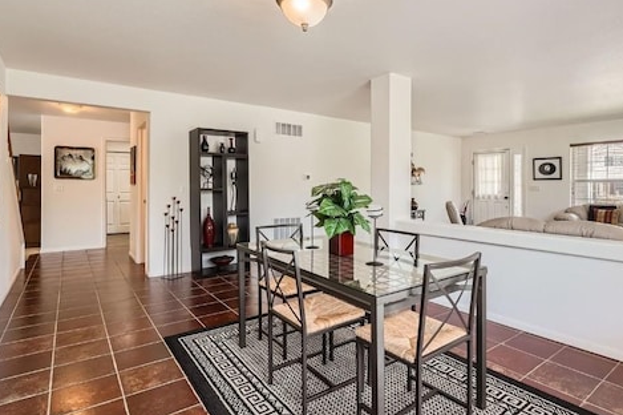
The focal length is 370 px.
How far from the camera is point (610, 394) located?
79.5 inches

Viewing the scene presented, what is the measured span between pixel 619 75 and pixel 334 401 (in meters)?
4.34

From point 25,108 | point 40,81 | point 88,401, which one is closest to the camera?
point 88,401

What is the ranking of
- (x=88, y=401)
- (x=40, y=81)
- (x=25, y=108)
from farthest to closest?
1. (x=25, y=108)
2. (x=40, y=81)
3. (x=88, y=401)

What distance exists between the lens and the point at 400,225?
12.5 feet

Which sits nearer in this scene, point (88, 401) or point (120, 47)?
point (88, 401)

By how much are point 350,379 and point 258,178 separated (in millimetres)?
4032

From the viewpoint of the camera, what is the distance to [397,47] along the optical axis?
3.03 m

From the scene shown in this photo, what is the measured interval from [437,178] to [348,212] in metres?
6.74

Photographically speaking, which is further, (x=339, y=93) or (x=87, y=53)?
(x=339, y=93)

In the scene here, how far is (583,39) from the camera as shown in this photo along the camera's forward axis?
8.79 feet

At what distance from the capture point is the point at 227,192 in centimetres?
543

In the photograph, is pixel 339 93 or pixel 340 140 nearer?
pixel 339 93

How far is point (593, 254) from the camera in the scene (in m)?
2.45

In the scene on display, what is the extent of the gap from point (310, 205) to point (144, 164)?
12.3 ft

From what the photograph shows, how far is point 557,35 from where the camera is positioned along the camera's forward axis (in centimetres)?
263

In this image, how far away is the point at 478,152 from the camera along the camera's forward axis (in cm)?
861

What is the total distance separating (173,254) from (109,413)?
3.20m

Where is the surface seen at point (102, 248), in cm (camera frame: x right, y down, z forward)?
(-379, 71, 740)

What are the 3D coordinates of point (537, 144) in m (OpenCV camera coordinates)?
(4.91, -1.37, 7.35)

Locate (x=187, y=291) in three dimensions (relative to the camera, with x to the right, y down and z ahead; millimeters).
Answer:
(-1343, 923, 4384)

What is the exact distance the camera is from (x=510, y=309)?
3023 millimetres

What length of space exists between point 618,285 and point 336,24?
274cm
